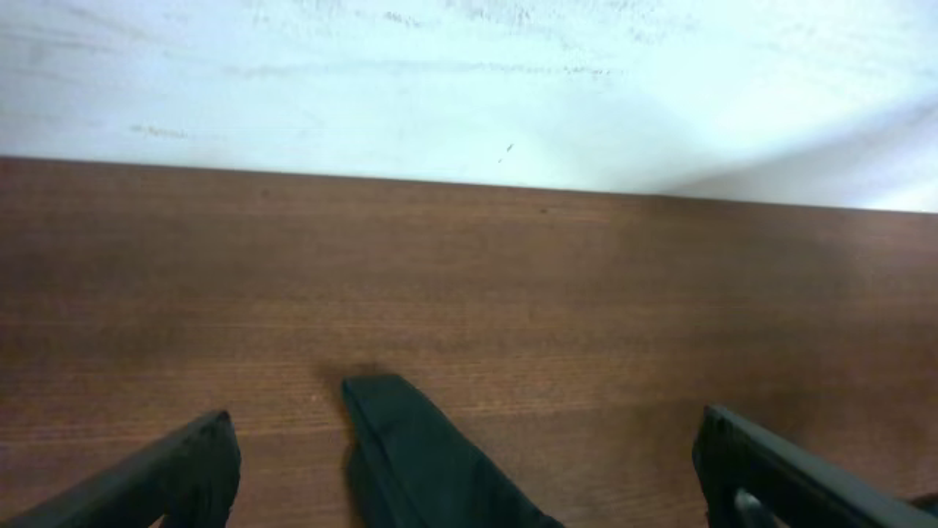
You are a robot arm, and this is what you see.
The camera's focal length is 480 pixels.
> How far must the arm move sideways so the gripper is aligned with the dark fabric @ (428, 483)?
left by 1.8 cm
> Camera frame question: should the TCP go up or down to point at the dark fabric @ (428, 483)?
down
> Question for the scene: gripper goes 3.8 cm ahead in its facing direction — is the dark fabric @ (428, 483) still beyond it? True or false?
true
